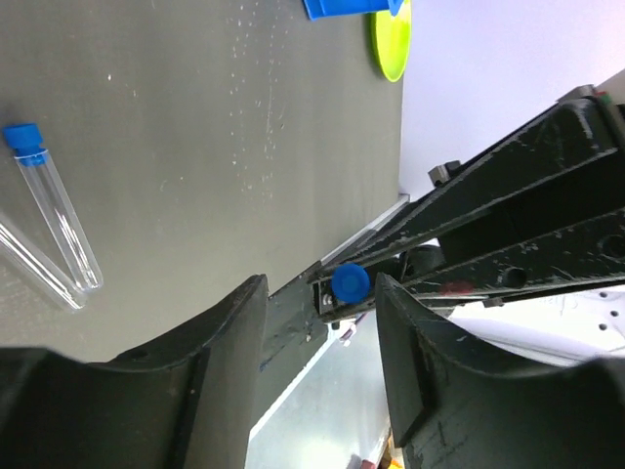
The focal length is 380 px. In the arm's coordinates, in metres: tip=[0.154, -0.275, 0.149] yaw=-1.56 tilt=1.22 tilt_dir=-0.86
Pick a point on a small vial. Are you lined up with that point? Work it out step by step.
Small vial: pixel (18, 249)
Going straight down, the gripper lands at: (100, 248)
Offset right in the picture ≈ -0.039 m
Offset up in the picture ≈ 0.009 m
Picture right, in the arm's axes = (cos(yaw), sin(yaw)) = (cos(-1.56), sin(-1.56)) = (0.011, -1.000)
Picture up, in the arm's axes = (-sin(yaw), cos(yaw)) = (1.000, 0.011)
Move = offset right × picture right + offset up × picture up = -0.039 × (0.011, -1.000) + 0.009 × (1.000, 0.011) = (0.009, 0.039) m
New position = tip + move = (0.154, -0.275) + (0.009, 0.039) = (0.163, -0.236) m
Distance to move = √(0.009² + 0.039²) = 0.040 m
Lined up (within 0.02 m)? 0.040 ≥ 0.02, so no
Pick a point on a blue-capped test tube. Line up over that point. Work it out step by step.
Blue-capped test tube: pixel (35, 163)
Going straight down, the gripper lands at: (100, 248)
Offset right in the picture ≈ -0.030 m
Offset up in the picture ≈ 0.047 m
Picture right, in the arm's axes = (cos(yaw), sin(yaw)) = (cos(-1.56), sin(-1.56)) = (0.011, -1.000)
Picture up, in the arm's axes = (-sin(yaw), cos(yaw)) = (1.000, 0.011)
Move = offset right × picture right + offset up × picture up = -0.030 × (0.011, -1.000) + 0.047 × (1.000, 0.011) = (0.047, 0.031) m
New position = tip + move = (0.154, -0.275) + (0.047, 0.031) = (0.201, -0.244) m
Distance to move = √(0.047² + 0.031²) = 0.056 m
Lined up to begin with (within 0.02 m)? 0.056 ≥ 0.02, so no
